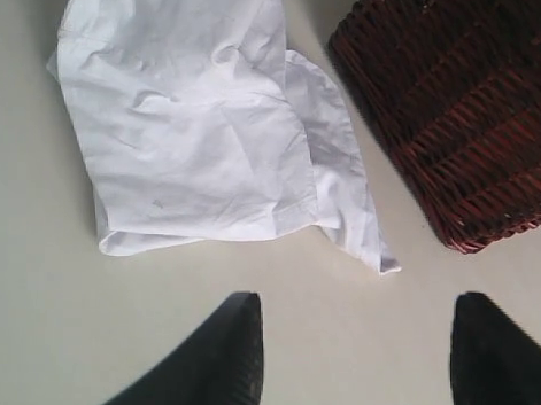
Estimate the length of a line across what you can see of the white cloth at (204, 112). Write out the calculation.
Actual span: about 25.2 cm
Opposite edges: (80, 146), (328, 79)
Span in the image = sqrt((328 - 80)^2 + (146 - 79)^2) = 257 px
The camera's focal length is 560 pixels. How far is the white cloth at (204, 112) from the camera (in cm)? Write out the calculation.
Depth = focal length * actual span / span in the image = 560 * 25.2 / 257 = 54.9 cm
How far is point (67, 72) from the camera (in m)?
0.465
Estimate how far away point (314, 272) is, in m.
0.512
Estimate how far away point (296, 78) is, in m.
0.593
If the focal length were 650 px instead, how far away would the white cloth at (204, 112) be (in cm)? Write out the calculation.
Depth = focal length * actual span / span in the image = 650 * 25.2 / 257 = 63.7 cm
